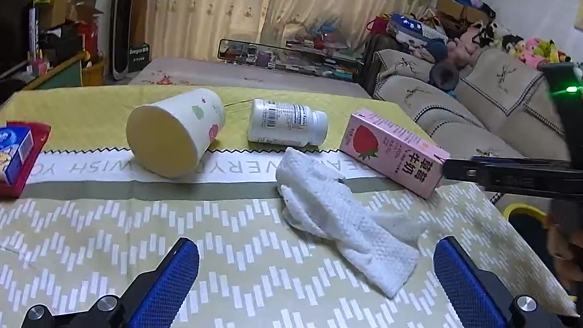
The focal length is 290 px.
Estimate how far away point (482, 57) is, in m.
1.90
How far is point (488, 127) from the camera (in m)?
1.71
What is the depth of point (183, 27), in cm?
234.1
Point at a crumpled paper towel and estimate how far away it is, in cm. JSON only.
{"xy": [343, 220], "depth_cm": 21.8}
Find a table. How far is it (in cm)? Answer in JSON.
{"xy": [268, 324], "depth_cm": 15.6}
